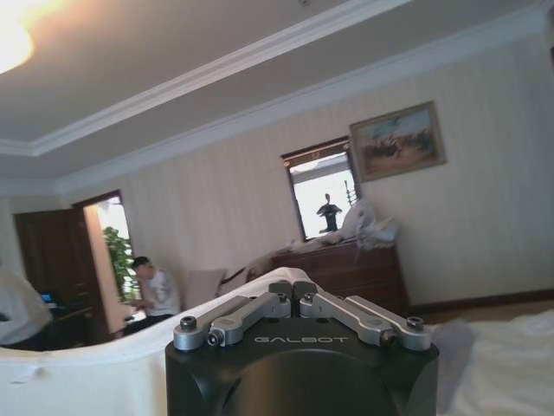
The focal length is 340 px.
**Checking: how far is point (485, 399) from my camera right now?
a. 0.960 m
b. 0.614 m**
a.

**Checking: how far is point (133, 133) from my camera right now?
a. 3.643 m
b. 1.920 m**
a.

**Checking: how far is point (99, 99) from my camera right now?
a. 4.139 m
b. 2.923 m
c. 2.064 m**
b.

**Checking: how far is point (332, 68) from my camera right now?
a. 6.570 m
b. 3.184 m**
b.

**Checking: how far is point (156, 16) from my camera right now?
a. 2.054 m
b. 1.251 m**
a.

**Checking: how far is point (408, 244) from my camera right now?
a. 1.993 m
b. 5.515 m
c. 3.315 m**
c.

